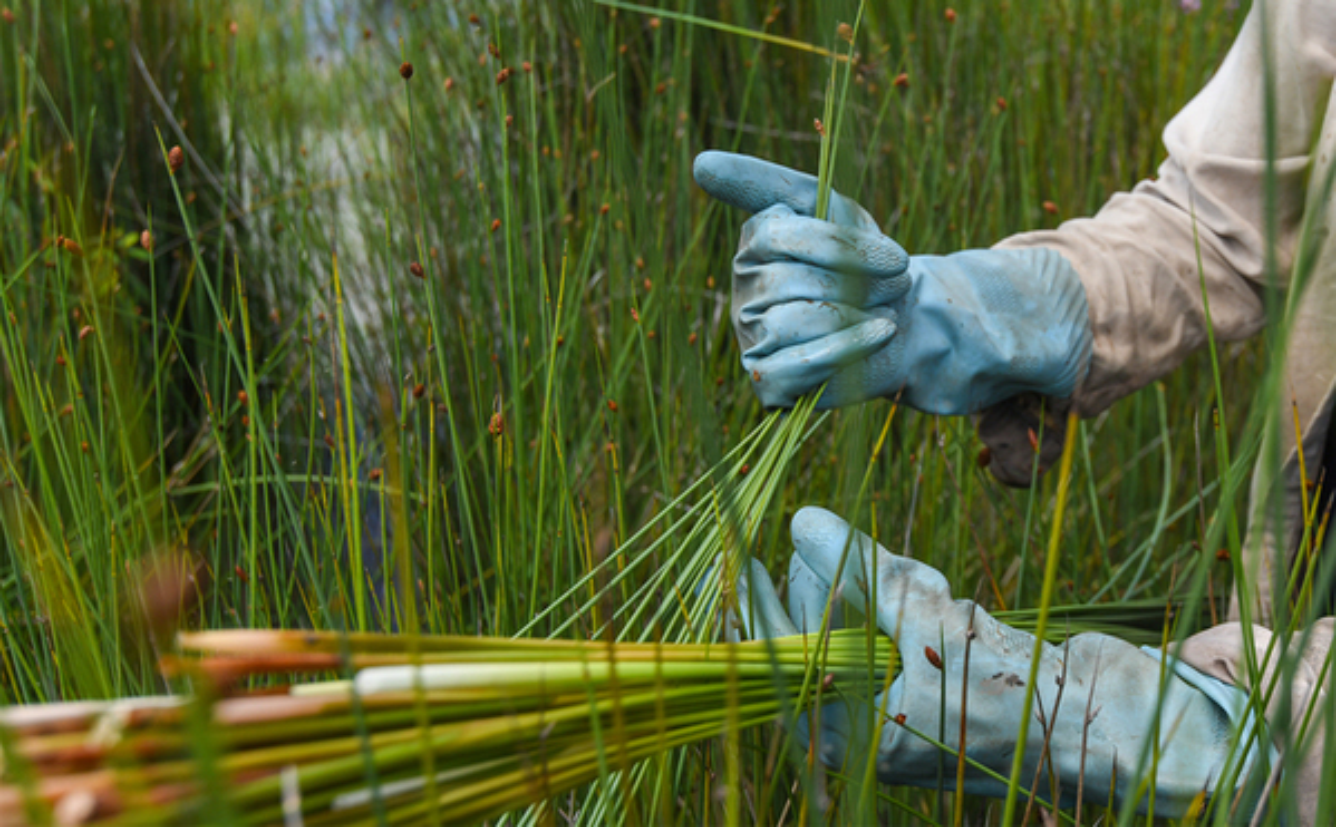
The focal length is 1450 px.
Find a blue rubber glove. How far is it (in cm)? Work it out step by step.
Location: (993, 687)
Edge pixels: (739, 589), (1261, 772)
Apparent size = √((1261 − 739)² + (772 − 589)²) = 553 px
Physical size ≈ 26.1 cm
Distance = focal length × physical size / apparent size = 1450 × 26.1 / 553 = 68.4 cm
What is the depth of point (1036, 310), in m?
0.830
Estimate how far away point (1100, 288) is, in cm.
85.0
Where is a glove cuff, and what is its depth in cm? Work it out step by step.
Location: (993, 328)
Edge pixels: (904, 348), (1087, 308)
Apparent size = √((1087 − 904)² + (348 − 308)²) = 187 px
Physical size ≈ 10.7 cm
Distance = focal length × physical size / apparent size = 1450 × 10.7 / 187 = 83.0 cm
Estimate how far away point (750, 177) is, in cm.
76.6
